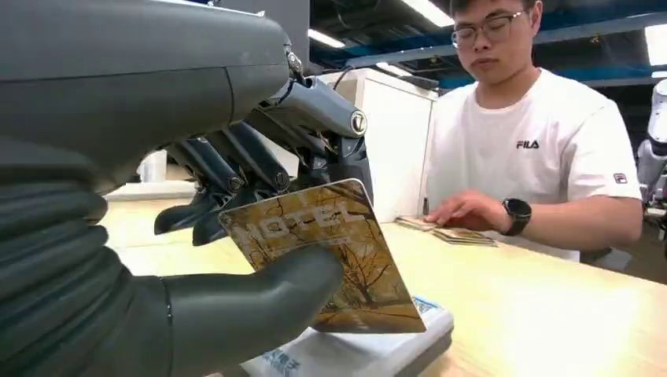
Input: Can you tell if pixel column 618, row 184 is more than 0.92 metres away from the camera?
a. No
b. Yes
Output: a
Input: Need depth of pixel column 549, row 137 from the camera.
a. 0.600 metres
b. 1.238 metres
c. 2.558 metres
d. 5.283 metres
Output: a
Input: Depth reading at pixel column 616, row 166?
a. 0.533 metres
b. 0.819 metres
Output: a
Input: Based on this photo, what's the distance between pixel column 618, row 184 and pixel column 549, row 137?
a. 0.249 metres
b. 0.129 metres
Output: b
